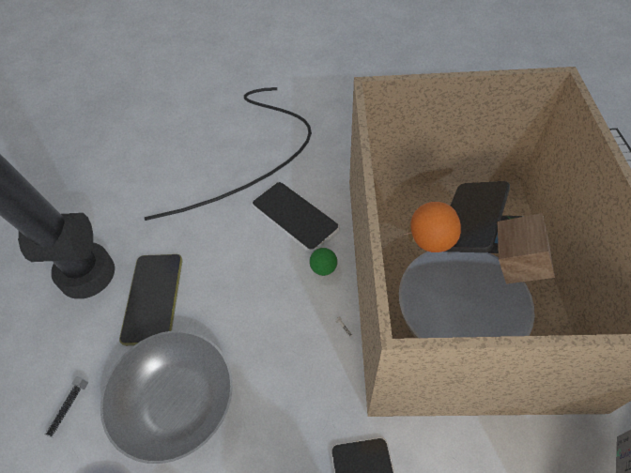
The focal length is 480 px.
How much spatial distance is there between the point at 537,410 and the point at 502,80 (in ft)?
1.425

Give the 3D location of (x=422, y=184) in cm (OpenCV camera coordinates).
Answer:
(18.4, -9.0, 84.6)

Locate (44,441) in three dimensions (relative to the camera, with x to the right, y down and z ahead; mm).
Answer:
(-351, 266, 614)

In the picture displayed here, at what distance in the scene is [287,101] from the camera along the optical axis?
0.990 meters

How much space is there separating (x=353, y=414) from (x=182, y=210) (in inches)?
17.20

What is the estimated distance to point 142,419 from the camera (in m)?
0.622

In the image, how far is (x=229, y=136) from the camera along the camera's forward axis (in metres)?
0.936

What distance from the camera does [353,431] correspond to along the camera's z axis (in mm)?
615

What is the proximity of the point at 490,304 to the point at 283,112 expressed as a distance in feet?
1.767

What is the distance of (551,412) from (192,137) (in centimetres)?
74.7

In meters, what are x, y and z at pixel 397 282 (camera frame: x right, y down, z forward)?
(0.123, 0.070, 0.734)

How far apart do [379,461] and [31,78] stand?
3.504 ft

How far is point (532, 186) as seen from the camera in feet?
2.603

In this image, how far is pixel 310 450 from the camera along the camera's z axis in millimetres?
603

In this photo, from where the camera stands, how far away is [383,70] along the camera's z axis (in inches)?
40.85

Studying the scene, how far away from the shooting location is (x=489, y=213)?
62.1cm

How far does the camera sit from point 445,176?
2.736ft

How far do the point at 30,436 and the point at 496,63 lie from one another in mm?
1066
